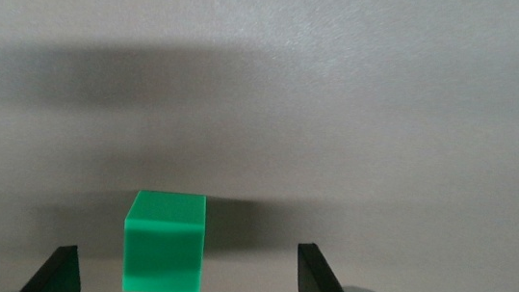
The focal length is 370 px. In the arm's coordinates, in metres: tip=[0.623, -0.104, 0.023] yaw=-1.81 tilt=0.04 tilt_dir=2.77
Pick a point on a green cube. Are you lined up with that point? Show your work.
Green cube: at (165, 243)
Spot straight below the gripper: (188, 250)
Error right in the image ≈ -0.010 m
Error up in the image ≈ 0.006 m
Image right, in the arm's axes = (cos(yaw), sin(yaw)) = (cos(-1.81), sin(-1.81)) = (-0.237, -0.972)
Image up, in the arm's axes = (-sin(yaw), cos(yaw)) = (0.972, -0.237)
Move = error right · image right + error up · image up = -0.010 · (-0.237, -0.972) + 0.006 · (0.972, -0.237) = (0.008, 0.008) m
Target = tip + move = (0.623, -0.104) + (0.008, 0.008) = (0.631, -0.096) m
Length of the move = √(0.008² + 0.008²) = 0.011 m
Lined up (within 0.02 m)? 0.011 < 0.02, so yes
